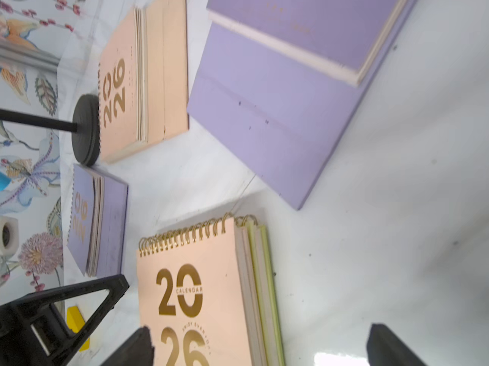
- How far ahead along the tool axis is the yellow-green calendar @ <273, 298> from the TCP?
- 0.063 metres.
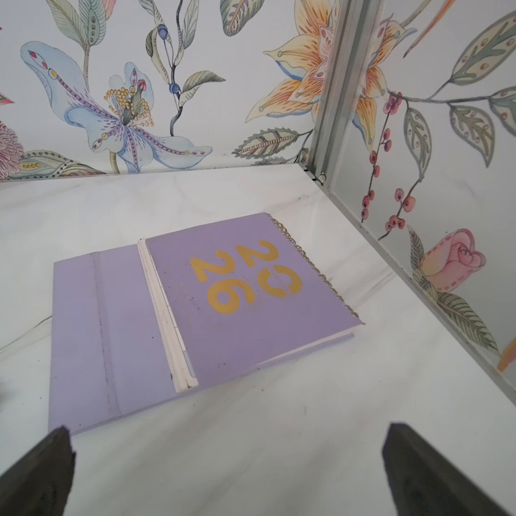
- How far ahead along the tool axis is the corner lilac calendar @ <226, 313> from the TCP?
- 0.137 metres.
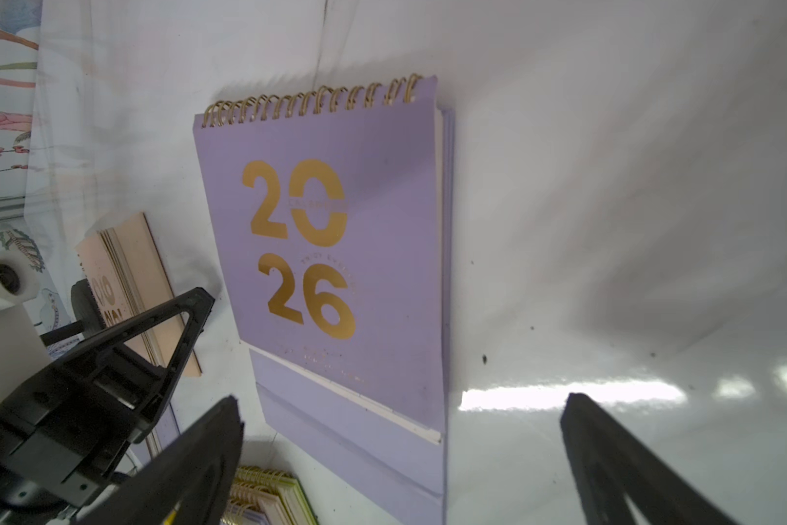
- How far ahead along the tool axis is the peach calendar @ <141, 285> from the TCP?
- 0.207 metres.
